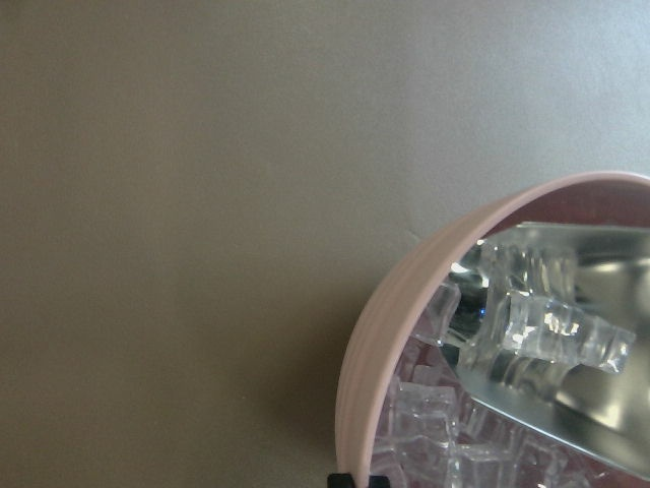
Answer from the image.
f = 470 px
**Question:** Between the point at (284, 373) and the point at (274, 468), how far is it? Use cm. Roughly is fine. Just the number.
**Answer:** 5

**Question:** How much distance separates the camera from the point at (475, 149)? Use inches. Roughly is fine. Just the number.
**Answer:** 11

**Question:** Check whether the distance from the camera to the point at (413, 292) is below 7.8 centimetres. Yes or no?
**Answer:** No

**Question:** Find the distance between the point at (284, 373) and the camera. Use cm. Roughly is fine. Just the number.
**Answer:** 23

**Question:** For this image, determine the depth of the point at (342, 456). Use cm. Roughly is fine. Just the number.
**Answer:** 13

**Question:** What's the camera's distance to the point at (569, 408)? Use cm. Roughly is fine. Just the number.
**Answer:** 17

